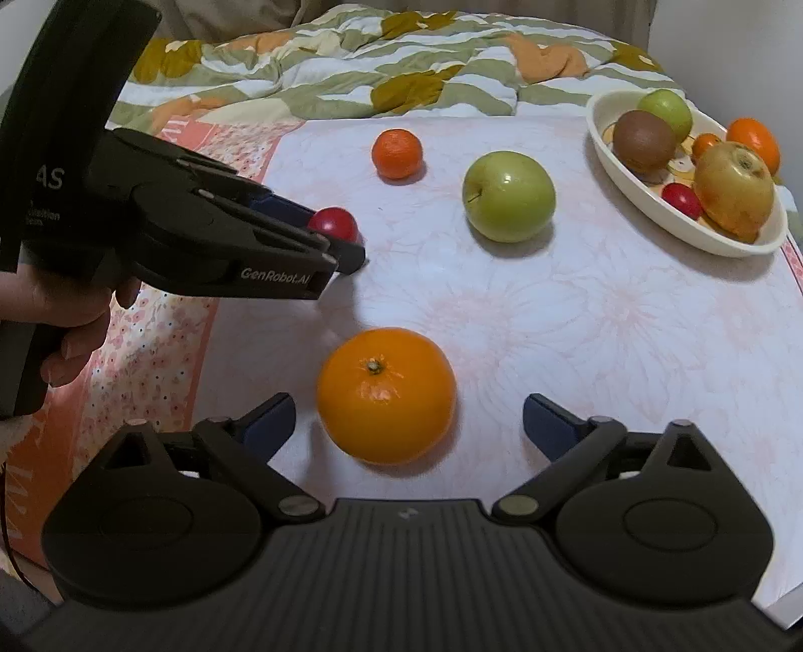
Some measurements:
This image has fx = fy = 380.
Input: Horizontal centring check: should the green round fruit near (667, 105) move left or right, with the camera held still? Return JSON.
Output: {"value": "left"}
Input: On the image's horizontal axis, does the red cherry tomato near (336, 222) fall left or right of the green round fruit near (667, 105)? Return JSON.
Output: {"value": "left"}
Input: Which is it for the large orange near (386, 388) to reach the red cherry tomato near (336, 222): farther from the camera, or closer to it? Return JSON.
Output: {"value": "farther"}
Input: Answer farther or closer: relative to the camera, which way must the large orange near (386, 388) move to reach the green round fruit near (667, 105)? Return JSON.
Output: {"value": "farther"}
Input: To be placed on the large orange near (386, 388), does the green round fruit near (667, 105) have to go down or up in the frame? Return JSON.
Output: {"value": "down"}
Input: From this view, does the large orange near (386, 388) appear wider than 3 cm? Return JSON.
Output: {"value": true}
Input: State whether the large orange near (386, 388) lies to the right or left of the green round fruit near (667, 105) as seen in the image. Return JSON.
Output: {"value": "left"}
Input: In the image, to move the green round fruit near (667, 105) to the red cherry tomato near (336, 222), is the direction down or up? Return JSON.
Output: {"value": "down"}
